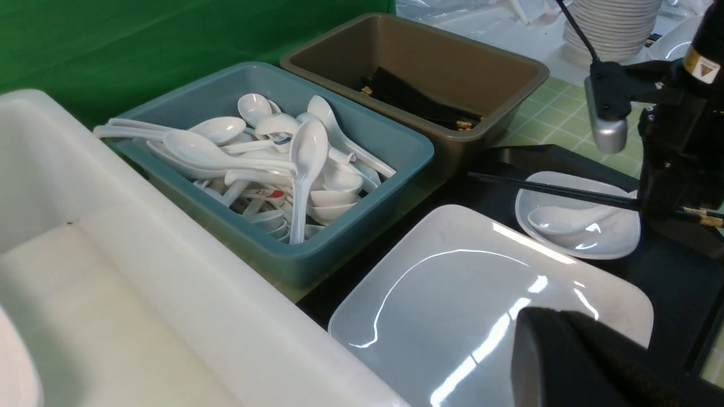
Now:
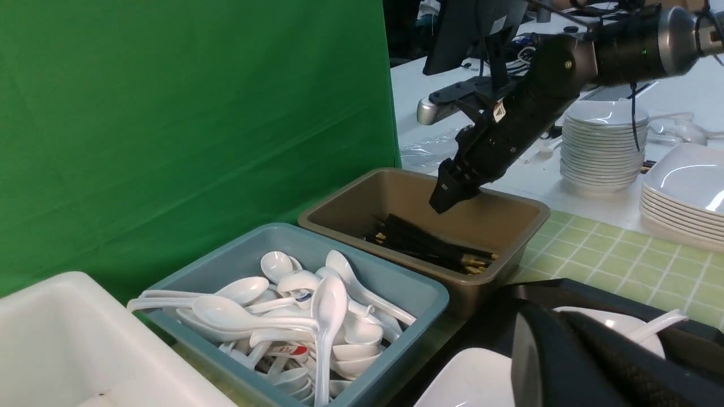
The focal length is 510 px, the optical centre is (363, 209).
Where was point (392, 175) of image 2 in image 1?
[385, 22]
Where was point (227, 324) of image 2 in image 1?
[201, 161]
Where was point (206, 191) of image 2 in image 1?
[177, 15]
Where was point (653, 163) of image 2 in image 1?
[658, 36]
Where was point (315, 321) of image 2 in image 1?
[294, 165]
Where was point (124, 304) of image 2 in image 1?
[91, 130]
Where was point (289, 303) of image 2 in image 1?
[267, 146]
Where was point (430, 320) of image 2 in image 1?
[410, 174]
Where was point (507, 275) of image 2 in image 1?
[494, 138]
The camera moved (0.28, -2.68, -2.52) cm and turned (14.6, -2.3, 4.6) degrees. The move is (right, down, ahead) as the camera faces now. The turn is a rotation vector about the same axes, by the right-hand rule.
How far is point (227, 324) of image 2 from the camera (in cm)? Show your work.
In image 1: (201, 161)
Lens distortion: small
Corrected for the turn = (201, 161) rotated by (-14.6, 2.3, -4.6) degrees = (224, 304)
Disparity in y = 304 - 324 = -20 px
Pixels from centre = 304 - 209 = 95 px
Depth = (focal length * move down - pixels from centre * move ahead) / disparity = (510 * (-2.68) - 95 * (-2.52)) / (-20) = (-1366.8 - (-239.4)) / (-20) = -1127.4 / (-20) = 56.4 cm
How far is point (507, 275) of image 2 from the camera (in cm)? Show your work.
In image 1: (494, 138)
Lens distortion: small
Corrected for the turn = (494, 138) rotated by (-14.6, 2.3, -4.6) degrees = (514, 257)
Disparity in y = 257 - 275 = -18 px
Pixels from centre = 257 - 209 = 48 px
Depth = (focal length * move down - pixels from centre * move ahead) / disparity = (510 * (-2.68) - 48 * (-2.52)) / (-18) = (-1366.8 - (-120.96)) / (-18) = -1245.84 / (-18) = 69.2 cm
